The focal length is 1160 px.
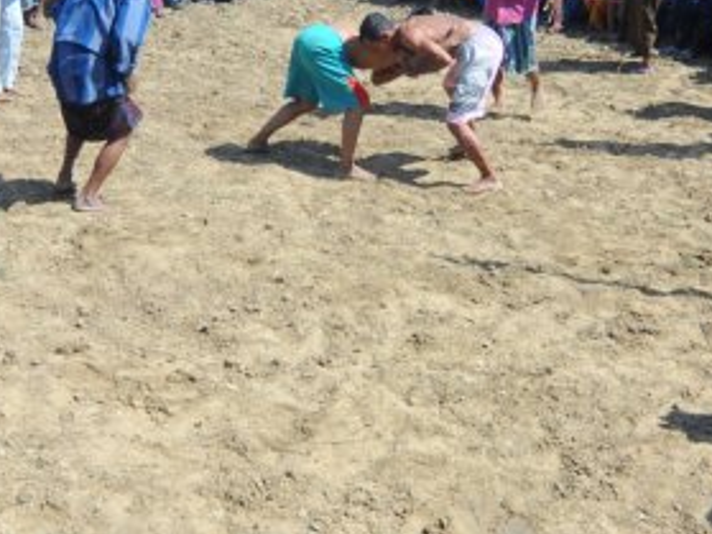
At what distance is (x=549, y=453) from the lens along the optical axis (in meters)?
4.56

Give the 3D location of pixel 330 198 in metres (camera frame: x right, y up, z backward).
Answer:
(-0.15, 0.43, -7.23)

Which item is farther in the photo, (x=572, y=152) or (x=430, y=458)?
(x=572, y=152)

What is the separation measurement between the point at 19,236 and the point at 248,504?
2905 millimetres

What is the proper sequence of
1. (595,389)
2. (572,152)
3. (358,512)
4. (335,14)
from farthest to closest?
(335,14) → (572,152) → (595,389) → (358,512)

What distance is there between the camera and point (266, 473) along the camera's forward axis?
14.6ft

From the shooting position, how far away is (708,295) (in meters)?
5.97

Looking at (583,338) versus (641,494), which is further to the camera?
(583,338)

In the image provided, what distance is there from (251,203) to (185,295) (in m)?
1.35

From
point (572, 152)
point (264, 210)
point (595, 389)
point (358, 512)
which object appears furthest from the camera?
point (572, 152)

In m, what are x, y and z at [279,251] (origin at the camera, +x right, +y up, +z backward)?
(-0.42, 0.08, -6.41)

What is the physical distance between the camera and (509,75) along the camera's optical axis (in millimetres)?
9895

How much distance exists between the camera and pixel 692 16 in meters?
11.1

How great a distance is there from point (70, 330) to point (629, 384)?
8.50ft

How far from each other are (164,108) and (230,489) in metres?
5.24

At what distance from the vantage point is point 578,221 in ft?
22.8

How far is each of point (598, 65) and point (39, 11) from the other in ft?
18.6

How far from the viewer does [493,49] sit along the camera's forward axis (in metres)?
7.40

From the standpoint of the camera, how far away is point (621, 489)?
433cm

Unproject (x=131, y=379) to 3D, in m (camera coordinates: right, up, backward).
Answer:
(-0.97, -0.49, -5.12)

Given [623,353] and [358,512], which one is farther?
[623,353]

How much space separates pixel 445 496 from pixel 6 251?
10.4 ft

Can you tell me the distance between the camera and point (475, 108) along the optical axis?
7.33m
